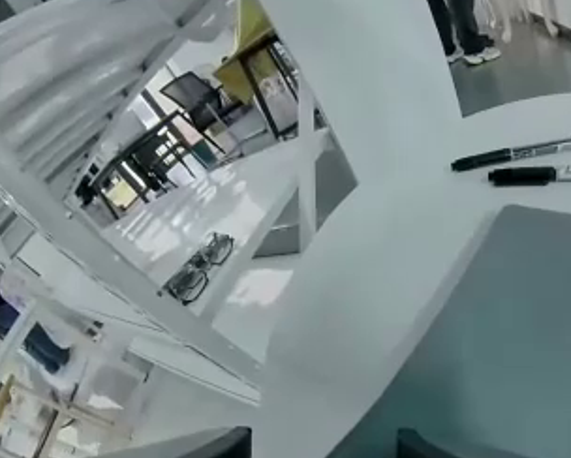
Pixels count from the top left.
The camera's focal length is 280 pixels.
**Let me know the depth of pixel (491, 370). I need it in inches.**
3.5 inches

**So how far away from us is pixel (230, 188) in this picture in inches?**
29.1 inches

**Pixel (451, 301) to pixel (230, 188), how far in inches?**
26.2 inches

**I want to know how far pixel (183, 428) is from the camera. I need it in inches.**
43.5 inches

**How far is pixel (89, 419) from me, looking through this camera in inches?**
53.6 inches

**How far is pixel (74, 160) from me, looking through this camera in inches?**
41.0 inches

**Which is closest to the camera between pixel (308, 297) and pixel (451, 301)?**
pixel (451, 301)

